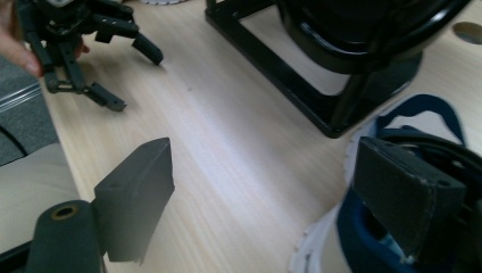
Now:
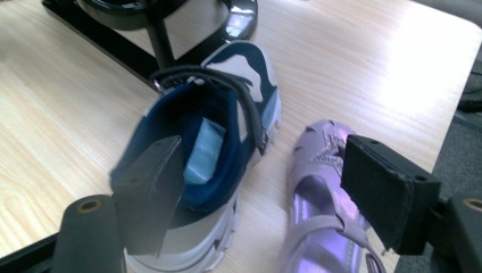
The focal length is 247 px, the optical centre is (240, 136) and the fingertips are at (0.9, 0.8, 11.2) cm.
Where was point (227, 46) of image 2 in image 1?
[411, 96]
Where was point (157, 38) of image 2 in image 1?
[357, 84]
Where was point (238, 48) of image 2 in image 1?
[428, 103]
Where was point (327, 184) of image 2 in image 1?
out of view
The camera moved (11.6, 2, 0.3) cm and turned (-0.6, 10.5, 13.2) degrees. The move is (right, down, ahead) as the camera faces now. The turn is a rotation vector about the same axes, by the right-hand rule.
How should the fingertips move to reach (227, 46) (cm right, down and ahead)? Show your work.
In image 1: (411, 96)
Lens distortion: small
Without the rotation = (411, 96) rotated by (0.6, -10.5, -13.2) degrees = (339, 68)
Parallax in x = 339 − 227 = 112 px
Pixels from centre = 339 − 240 = 99 px
Depth = (focal length × move right − pixels from centre × move ahead) / parallax = (247 × 11.6 − 99 × 0.3) / 112 = (2865.2 − 29.7) / 112 = 2835.5 / 112 = 25.3 cm
Right of the camera = (x − centre x) × depth / focal length = (227 − 240) × 25.3 / 247 = -1.3 cm
Down from the camera = (y − centre y) × depth / focal length = (46 − 136) × 25.3 / 247 = -9.2 cm
From the fingertips = (right, down, depth) − fingertips = (-1.3, -9.2, 25.3) − (0.9, 0.8, 11.2) = (-2.2, -10.0, 14.1) cm
Is that point where the fingertips would close? no
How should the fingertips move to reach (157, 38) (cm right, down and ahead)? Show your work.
In image 1: (357, 84)
Lens distortion: small
Without the rotation = (357, 84) rotated by (0.6, -10.5, -13.2) degrees = (292, 66)
Parallax in x = 292 − 157 = 135 px
Pixels from centre = 292 − 240 = 52 px
Depth = (focal length × move right − pixels from centre × move ahead) / parallax = (247 × 11.6 − 52 × 0.3) / 135 = (2865.2 − 15.6) / 135 = 2849.6 / 135 = 21.1 cm
Right of the camera = (x − centre x) × depth / focal length = (157 − 240) × 21.1 / 247 = -7.1 cm
Down from the camera = (y − centre y) × depth / focal length = (38 − 136) × 21.1 / 247 = -8.4 cm
From the fingertips = (right, down, depth) − fingertips = (-7.1, -8.4, 21.1) − (0.9, 0.8, 11.2) = (-8.0, -9.2, 9.9) cm
Is that point where the fingertips would close? no
